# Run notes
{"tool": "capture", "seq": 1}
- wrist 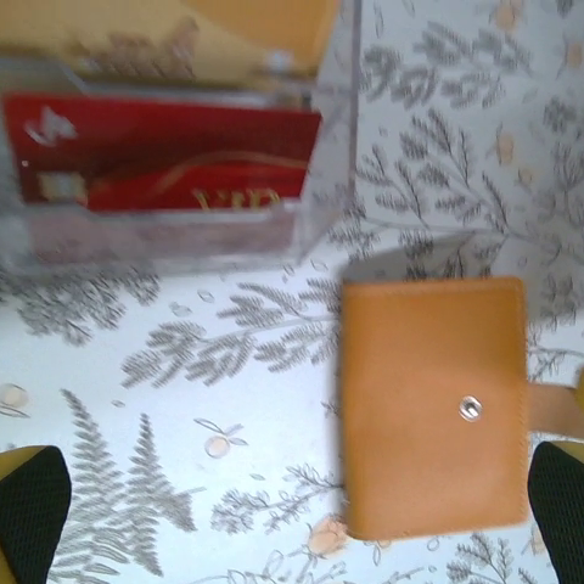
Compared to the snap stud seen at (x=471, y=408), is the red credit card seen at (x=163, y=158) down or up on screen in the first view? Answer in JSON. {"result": "up"}
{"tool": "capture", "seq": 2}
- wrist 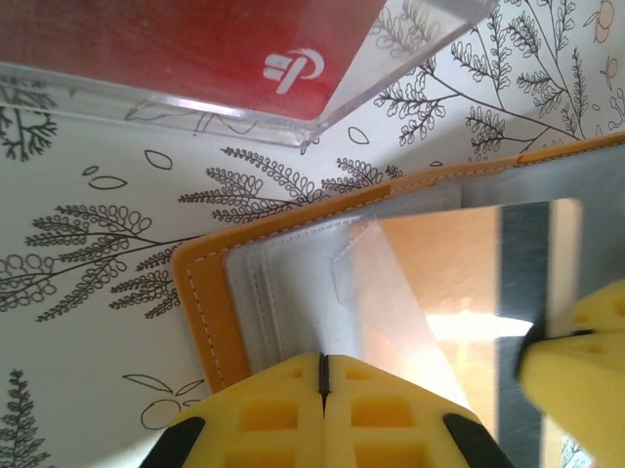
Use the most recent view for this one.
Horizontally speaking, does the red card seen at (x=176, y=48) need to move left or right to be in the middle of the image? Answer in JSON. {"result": "right"}
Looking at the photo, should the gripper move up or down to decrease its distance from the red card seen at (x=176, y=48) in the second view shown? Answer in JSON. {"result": "up"}
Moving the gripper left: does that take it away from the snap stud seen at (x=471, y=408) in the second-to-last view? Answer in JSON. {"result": true}
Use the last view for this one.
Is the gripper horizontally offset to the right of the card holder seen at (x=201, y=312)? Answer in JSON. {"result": true}
